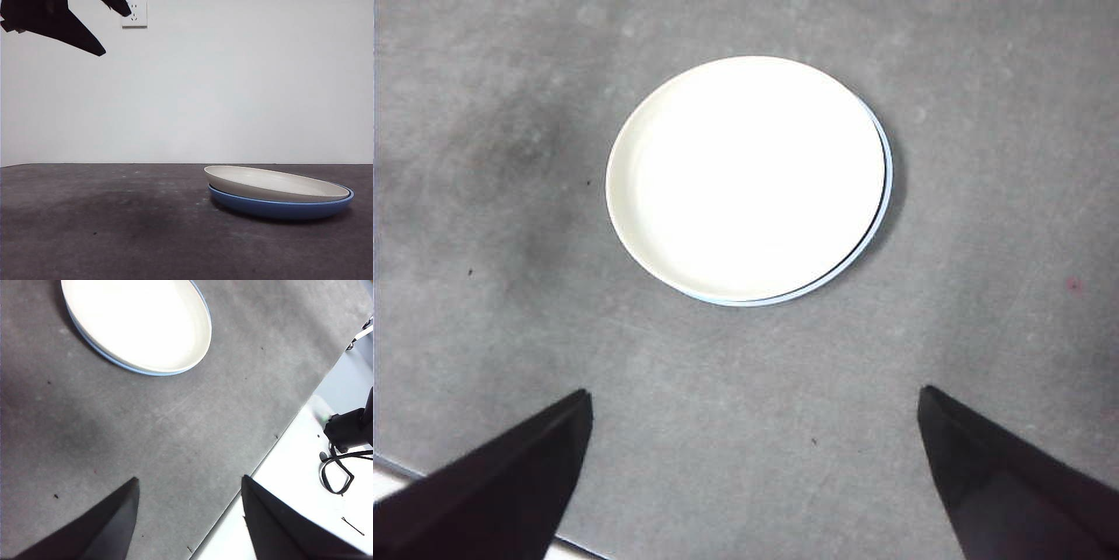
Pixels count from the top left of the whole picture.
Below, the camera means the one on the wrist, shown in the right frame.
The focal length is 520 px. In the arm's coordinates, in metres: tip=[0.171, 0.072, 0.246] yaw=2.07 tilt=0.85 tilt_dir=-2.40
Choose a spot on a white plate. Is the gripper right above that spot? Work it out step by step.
White plate: at (746, 175)
Going straight down, the gripper lands at: (851, 485)
Offset right in the image ≈ -0.065 m
Offset up in the image ≈ 0.228 m
Image right, in the arm's axes = (cos(yaw), sin(yaw)) = (cos(2.07), sin(2.07)) = (-0.479, 0.878)
Image up, in the arm's axes = (-sin(yaw), cos(yaw)) = (-0.878, -0.479)
Move = offset right * image right + offset up * image up = -0.065 * (-0.479, 0.878) + 0.228 * (-0.878, -0.479) = (-0.169, -0.166) m
Goal = tip + move = (0.171, 0.072) + (-0.169, -0.166) = (0.002, -0.094) m
Distance to move = sqrt((-0.169)^2 + (-0.166)^2) = 0.237 m
Lined up (within 0.02 m)? 0.237 >= 0.02, so no
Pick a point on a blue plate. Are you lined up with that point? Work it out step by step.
Blue plate: at (884, 198)
Going straight down, the gripper lands at: (851, 485)
Offset right in the image ≈ 0.039 m
Offset up in the image ≈ 0.182 m
Image right, in the arm's axes = (cos(yaw), sin(yaw)) = (cos(2.07), sin(2.07)) = (-0.479, 0.878)
Image up, in the arm's axes = (-sin(yaw), cos(yaw)) = (-0.878, -0.479)
Move = offset right * image right + offset up * image up = 0.039 * (-0.479, 0.878) + 0.182 * (-0.878, -0.479) = (-0.178, -0.053) m
Goal = tip + move = (0.171, 0.072) + (-0.178, -0.053) = (-0.007, 0.019) m
Distance to move = sqrt((-0.178)^2 + (-0.053)^2) = 0.186 m
Lined up (within 0.02 m)? 0.186 >= 0.02, so no
